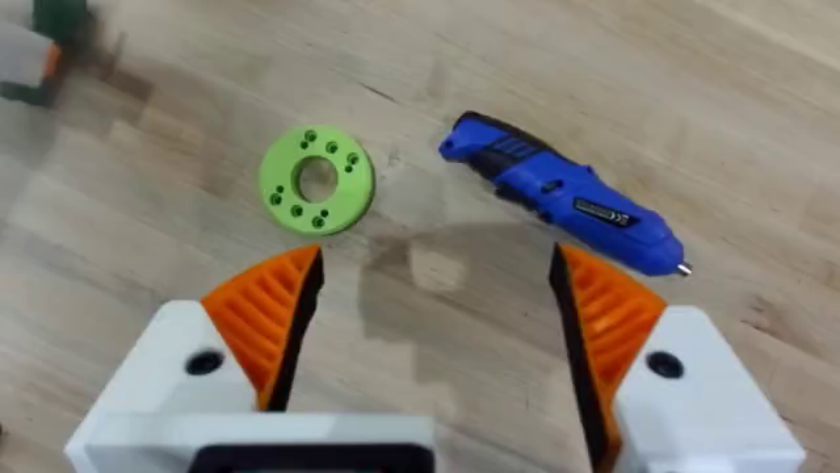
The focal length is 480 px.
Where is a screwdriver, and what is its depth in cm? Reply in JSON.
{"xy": [565, 196], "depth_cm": 30.5}
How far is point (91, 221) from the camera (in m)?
0.39
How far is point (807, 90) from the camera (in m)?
0.37
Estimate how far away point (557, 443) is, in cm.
36.8
